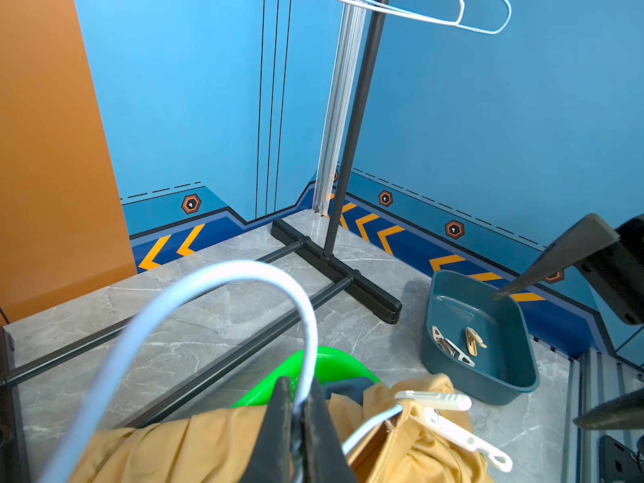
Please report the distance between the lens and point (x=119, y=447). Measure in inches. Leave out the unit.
8.2

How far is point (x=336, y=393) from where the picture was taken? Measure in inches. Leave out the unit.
12.5

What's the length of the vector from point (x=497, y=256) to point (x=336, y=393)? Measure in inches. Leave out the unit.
21.6

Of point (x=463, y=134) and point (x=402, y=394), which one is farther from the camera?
point (x=463, y=134)

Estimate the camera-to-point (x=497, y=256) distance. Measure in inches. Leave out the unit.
26.6

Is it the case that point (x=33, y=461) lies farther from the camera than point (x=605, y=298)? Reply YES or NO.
YES

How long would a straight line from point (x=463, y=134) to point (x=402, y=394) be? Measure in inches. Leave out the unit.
23.4

